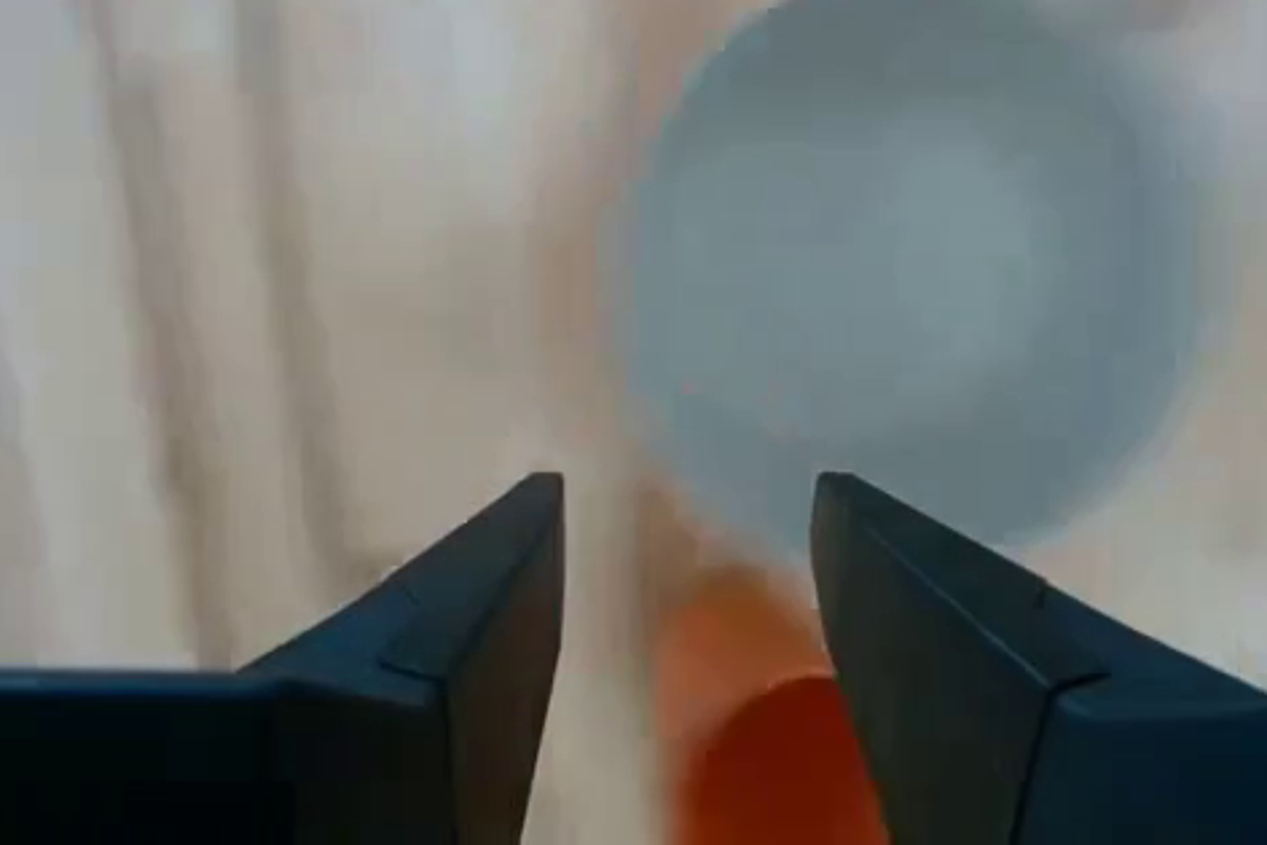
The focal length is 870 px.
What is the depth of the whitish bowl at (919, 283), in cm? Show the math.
Physical size ≈ 17.9 cm
Edge pixels: (629, 284), (1194, 242)
Apparent size = √((1194 − 629)² + (284 − 242)²) = 567 px
Distance from the camera = focal length × physical size / apparent size = 870 × 17.9 / 567 = 27.5 cm
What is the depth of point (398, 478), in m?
0.31
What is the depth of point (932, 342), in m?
0.29
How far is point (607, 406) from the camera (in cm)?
31.7
